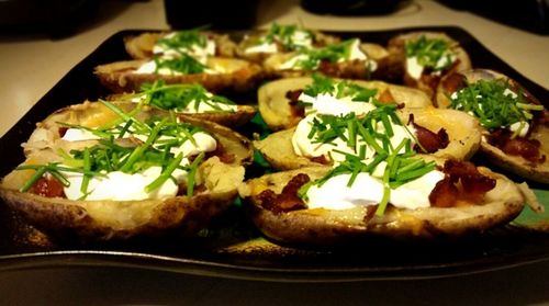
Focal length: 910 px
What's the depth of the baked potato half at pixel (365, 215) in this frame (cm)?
about 32.8cm

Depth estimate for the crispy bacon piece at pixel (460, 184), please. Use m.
about 0.341m

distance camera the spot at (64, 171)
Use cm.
about 33.6cm

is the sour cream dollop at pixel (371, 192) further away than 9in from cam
yes

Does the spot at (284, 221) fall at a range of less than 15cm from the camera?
no

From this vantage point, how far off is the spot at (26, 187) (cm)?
about 33.4cm

